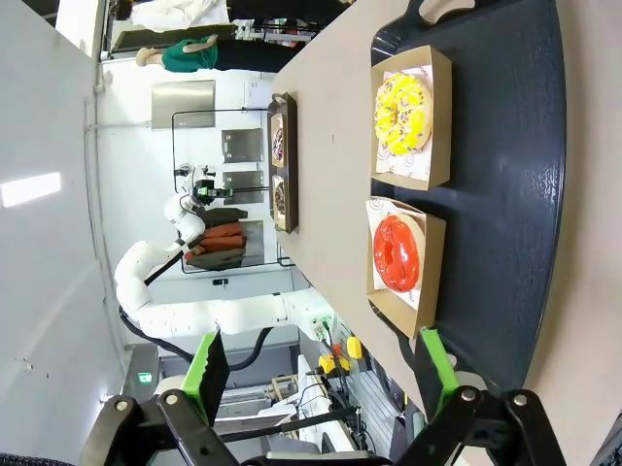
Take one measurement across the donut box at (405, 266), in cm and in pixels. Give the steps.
True size ≈ 14.9 cm
Opposite edges: (405, 204), (405, 333)
Apparent size = 333 - 204 = 129 px
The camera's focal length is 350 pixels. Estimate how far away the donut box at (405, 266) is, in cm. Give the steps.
Distance = focal length × true size / apparent size = 350 × 14.9 / 129 = 40.4 cm
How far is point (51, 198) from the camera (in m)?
2.581
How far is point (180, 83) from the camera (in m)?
3.849
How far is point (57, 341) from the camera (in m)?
2.454
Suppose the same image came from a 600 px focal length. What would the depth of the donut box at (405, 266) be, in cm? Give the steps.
Distance = focal length × true size / apparent size = 600 × 14.9 / 129 = 69.3 cm
